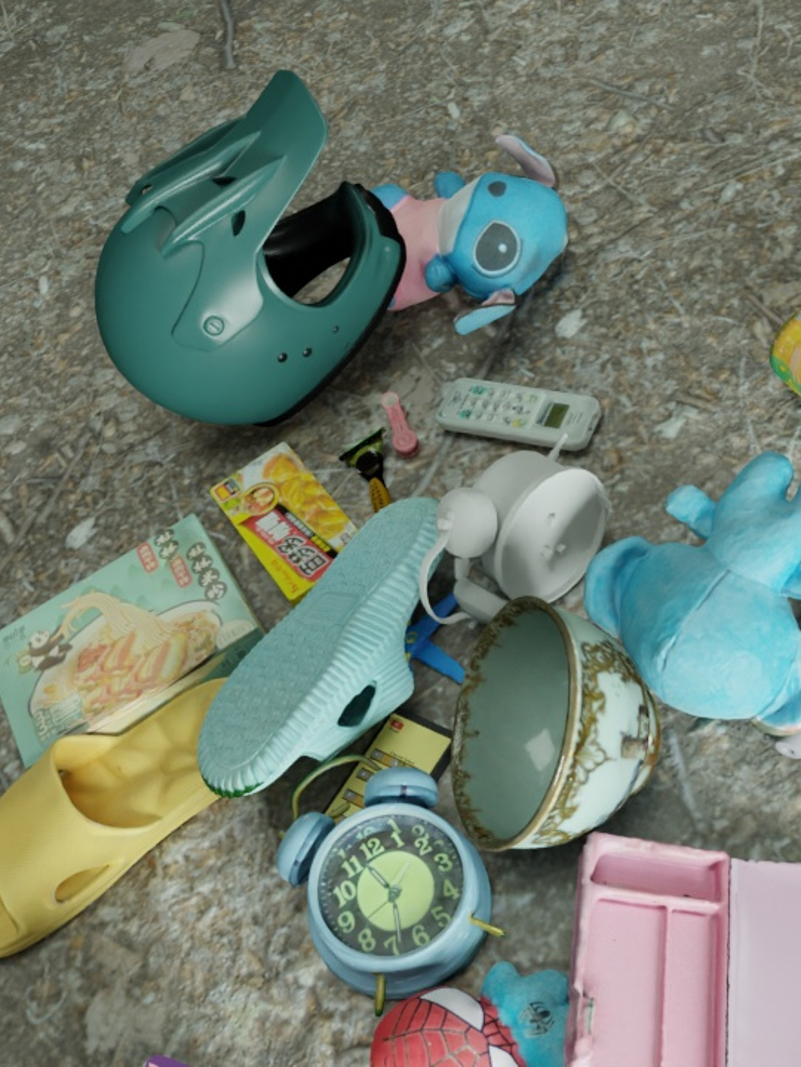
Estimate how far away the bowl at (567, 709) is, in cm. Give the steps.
Edges: (532, 597), (532, 850)
Real size parallel to the image plane: about 16.0 cm
Size in pixels = 850 - 597 = 253 px
Focal length: about 1360 px
Depth = focal length * real size / size in pixels = 1360 * 16.0 / 253 = 86.0 cm
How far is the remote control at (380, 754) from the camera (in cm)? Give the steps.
Edges: (428, 721), (337, 823)
Real size parallel to the image plane: about 9.3 cm
Size in pixels = sqrt((428 - 337)^2 + (823 - 721)^2) = 137 px
Depth = focal length * real size / size in pixels = 1360 * 9.3 / 137 = 92.3 cm
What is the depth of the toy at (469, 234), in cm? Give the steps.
Edges: (390, 305), (567, 230)
Real size parallel to the image plane: about 16.7 cm
Size in pixels = sqrt((567 - 390)^2 + (305 - 230)^2) = 192 px
Depth = focal length * real size / size in pixels = 1360 * 16.7 / 192 = 118.3 cm
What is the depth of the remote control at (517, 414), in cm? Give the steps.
Edges: (439, 401), (598, 426)
Real size parallel to the image plane: about 12.9 cm
Size in pixels = sqrt((598 - 439)^2 + (426 - 401)^2) = 161 px
Depth = focal length * real size / size in pixels = 1360 * 12.9 / 161 = 109.0 cm
